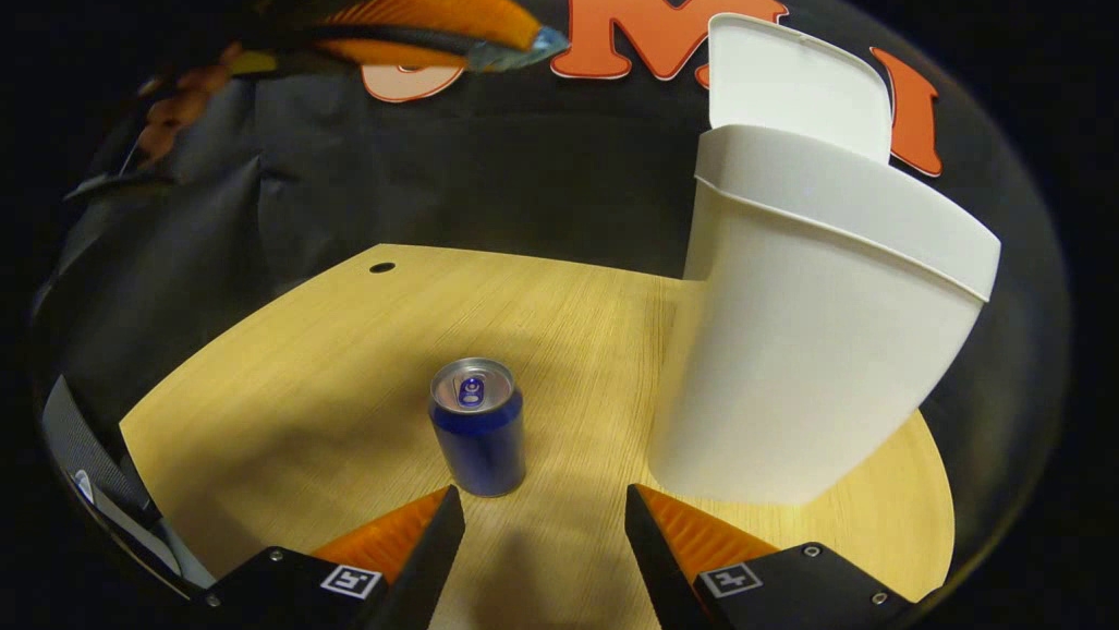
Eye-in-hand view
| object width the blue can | 5.5 centimeters |
